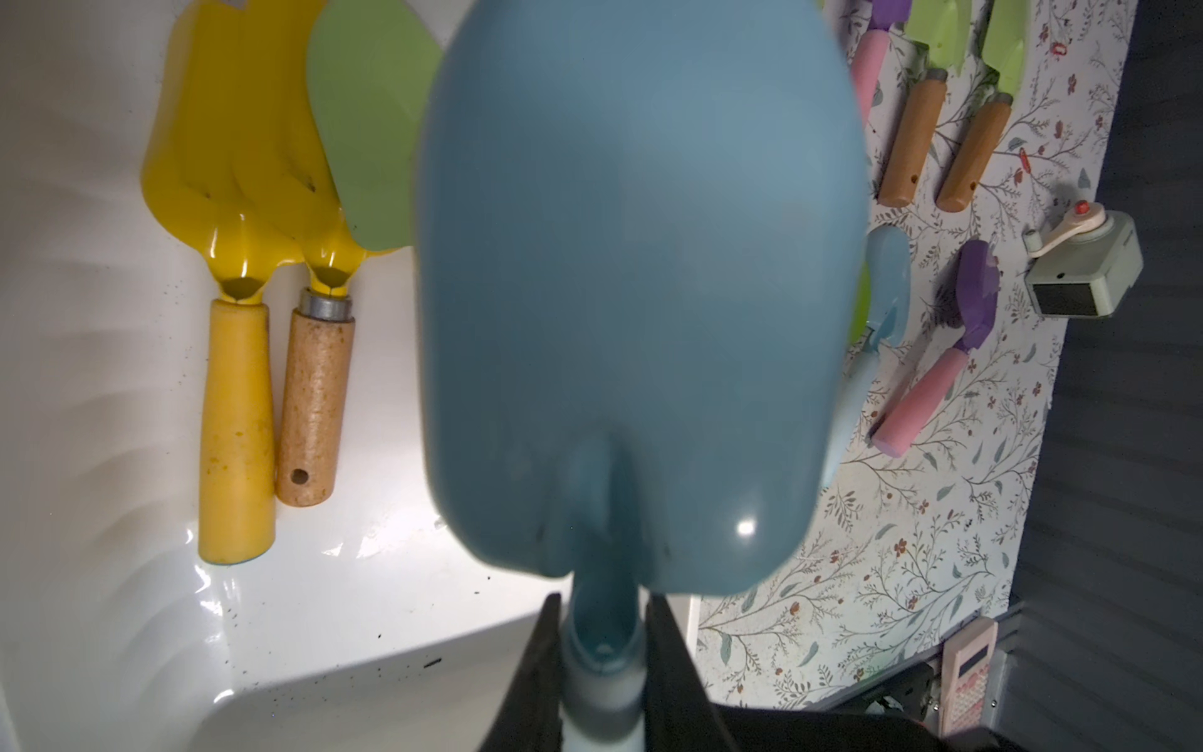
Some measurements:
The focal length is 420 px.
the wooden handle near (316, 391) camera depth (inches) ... 6
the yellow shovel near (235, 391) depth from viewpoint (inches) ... 6
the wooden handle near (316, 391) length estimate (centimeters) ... 7
